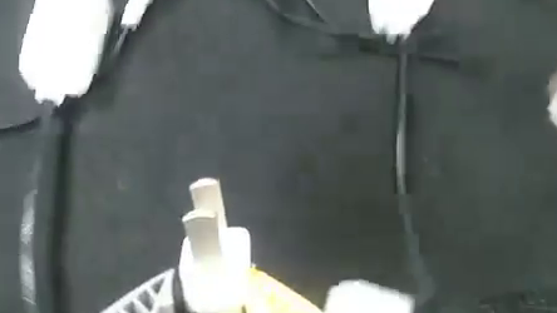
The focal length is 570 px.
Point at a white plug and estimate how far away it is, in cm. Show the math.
Position in the image: (72, 11)
Edge pixels: (33, 10), (110, 21)
Span in pixels = √((110 − 33)² + (21 − 10)²) = 78 px
Real span ≈ 3.5 cm
Distance from the camera = focal length × real span / span in pixels = 570 × 3.5 / 78 = 25.6 cm
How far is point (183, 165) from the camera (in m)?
0.262
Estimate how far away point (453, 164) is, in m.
0.274
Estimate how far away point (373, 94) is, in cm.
27.7
